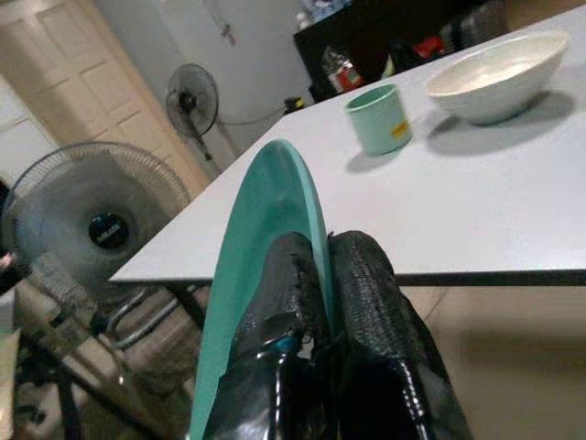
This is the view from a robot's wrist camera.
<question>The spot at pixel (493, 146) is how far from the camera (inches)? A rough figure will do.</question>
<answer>16</answer>
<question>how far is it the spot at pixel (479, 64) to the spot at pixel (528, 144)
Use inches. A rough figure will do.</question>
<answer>7</answer>
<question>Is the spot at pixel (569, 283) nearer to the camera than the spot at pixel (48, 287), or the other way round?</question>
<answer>spot at pixel (569, 283)</answer>
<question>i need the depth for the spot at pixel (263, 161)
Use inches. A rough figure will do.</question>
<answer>7</answer>
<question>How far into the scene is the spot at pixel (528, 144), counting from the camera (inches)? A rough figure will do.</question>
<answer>15</answer>
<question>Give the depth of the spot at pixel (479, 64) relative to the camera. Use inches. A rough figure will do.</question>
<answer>19</answer>
